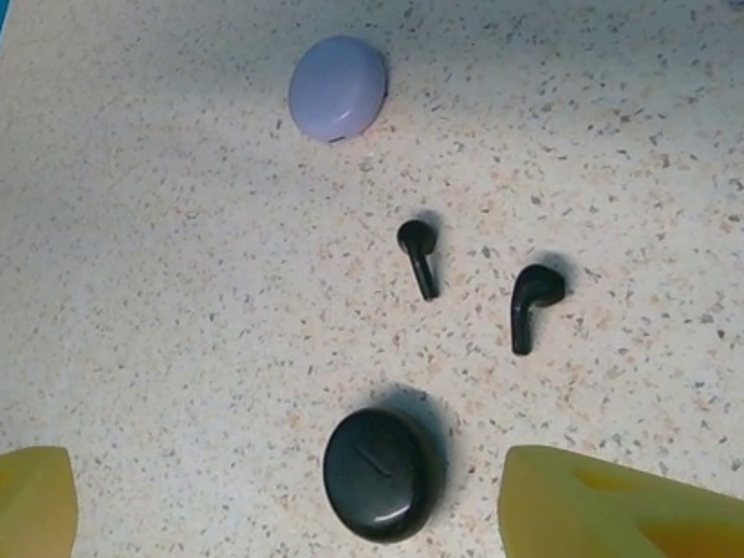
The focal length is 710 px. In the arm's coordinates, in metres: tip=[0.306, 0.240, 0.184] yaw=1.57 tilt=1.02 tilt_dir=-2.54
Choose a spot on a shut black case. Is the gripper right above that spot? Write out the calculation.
Shut black case: at (381, 474)
Where the gripper would land: (671, 461)
Gap right in the image ≈ -0.092 m
Gap up in the image ≈ -0.003 m
Image right, in the arm's axes = (cos(yaw), sin(yaw)) = (cos(1.57), sin(1.57)) = (0.001, 1.000)
Image up, in the arm's axes = (-sin(yaw), cos(yaw)) = (-1.000, 0.001)
Move = gap right * image right + gap up * image up = -0.092 * (0.001, 1.000) + (-0.003) * (-1.000, 0.001) = (0.003, -0.092) m
Target = tip + move = (0.306, 0.240) + (0.003, -0.092) = (0.309, 0.148) m
Distance to move = sqrt(0.003^2 + (-0.092)^2) = 0.092 m
Lined up (within 0.02 m)? 0.092 >= 0.02, so no
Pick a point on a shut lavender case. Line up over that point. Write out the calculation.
Shut lavender case: at (338, 87)
Where the gripper would land: (671, 461)
Gap right in the image ≈ -0.102 m
Gap up in the image ≈ 0.157 m
Image right, in the arm's axes = (cos(yaw), sin(yaw)) = (cos(1.57), sin(1.57)) = (0.001, 1.000)
Image up, in the arm's axes = (-sin(yaw), cos(yaw)) = (-1.000, 0.001)
Move = gap right * image right + gap up * image up = -0.102 * (0.001, 1.000) + 0.157 * (-1.000, 0.001) = (-0.157, -0.102) m
Target = tip + move = (0.306, 0.240) + (-0.157, -0.102) = (0.149, 0.138) m
Distance to move = sqrt((-0.157)^2 + (-0.102)^2) = 0.187 m
Lined up to begin with (within 0.02 m)? 0.187 >= 0.02, so no
